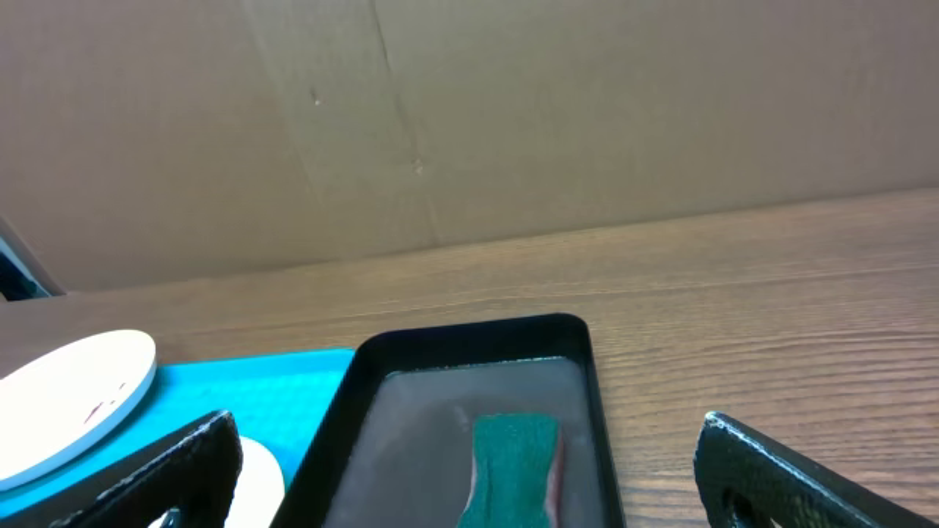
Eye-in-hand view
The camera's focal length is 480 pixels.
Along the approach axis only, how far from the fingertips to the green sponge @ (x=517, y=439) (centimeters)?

14.5 centimeters

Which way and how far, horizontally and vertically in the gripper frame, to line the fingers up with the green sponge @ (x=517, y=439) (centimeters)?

Right 3.0 centimeters, down 14.5 centimeters

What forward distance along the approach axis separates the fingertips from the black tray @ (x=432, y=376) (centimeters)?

25.5 centimeters

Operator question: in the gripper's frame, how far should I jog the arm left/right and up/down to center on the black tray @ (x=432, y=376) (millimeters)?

Left 30 millimeters, down 184 millimeters

